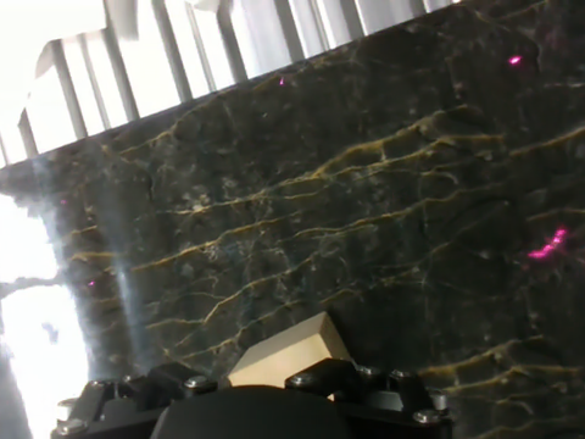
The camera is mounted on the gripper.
Along the viewing direction, how far away is the surface at (290, 223)? Reply in plain English. Answer: The surface at (290, 223) sits about 35.6 cm away.
How much distance lies between the surface at (196, 299) and the surface at (369, 170), point to point? Reply in plain English. Answer: About 14.2 cm apart.
Estimate the camera's range to the surface at (413, 122). Reply in plain English. Answer: Roughly 34.4 cm.
